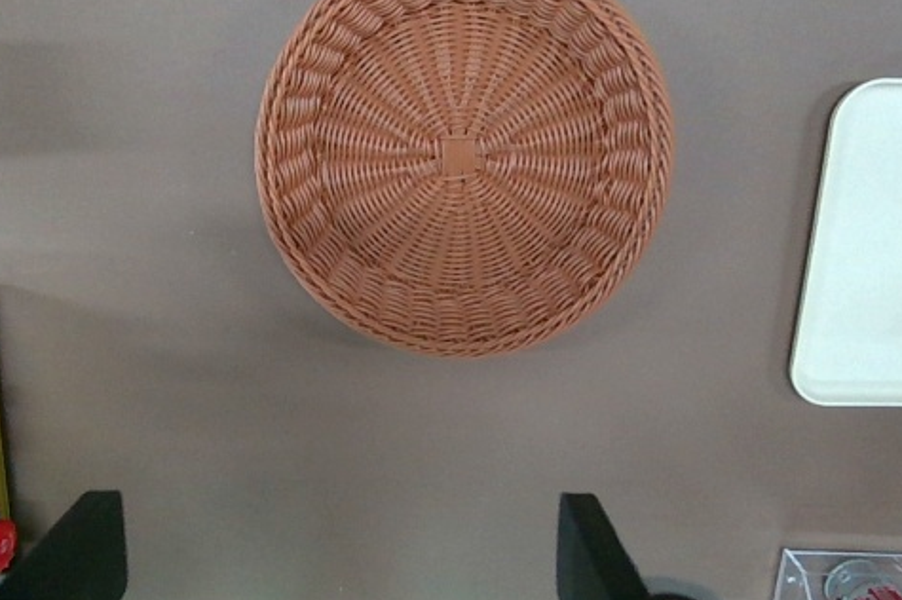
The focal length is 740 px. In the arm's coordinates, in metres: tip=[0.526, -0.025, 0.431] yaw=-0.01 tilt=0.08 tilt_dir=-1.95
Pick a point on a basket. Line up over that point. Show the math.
Basket: pixel (466, 116)
Where the gripper would land: (399, 204)
Error right in the picture ~ 0.051 m
Error up in the picture ~ 0.068 m
Picture right, in the arm's axes = (cos(yaw), sin(yaw)) = (cos(-0.01), sin(-0.01)) = (1.000, -0.010)
Picture up, in the arm's axes = (-sin(yaw), cos(yaw)) = (0.010, 1.000)
Move = error right * picture right + error up * picture up = 0.051 * (1.000, -0.010) + 0.068 * (0.010, 1.000) = (0.052, 0.067) m
New position = tip + move = (0.526, -0.025) + (0.052, 0.067) = (0.578, 0.042) m
Length of the move = sqrt(0.052**2 + 0.067**2) = 0.085 m
Lined up already (within 0.02 m)? 0.085 >= 0.02, so no
